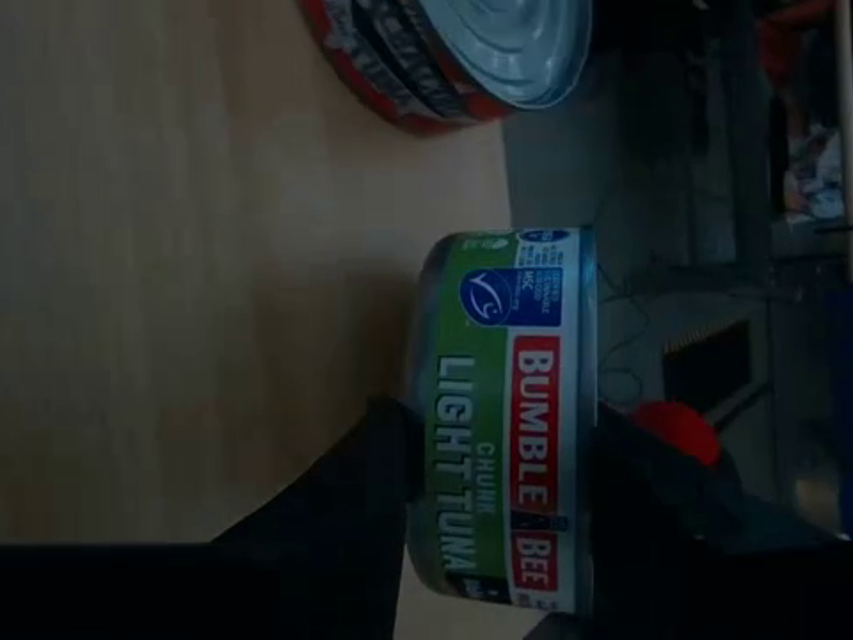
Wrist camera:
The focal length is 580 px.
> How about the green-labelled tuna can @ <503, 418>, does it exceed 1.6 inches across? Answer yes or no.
no
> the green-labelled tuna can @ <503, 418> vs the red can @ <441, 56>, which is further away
red can
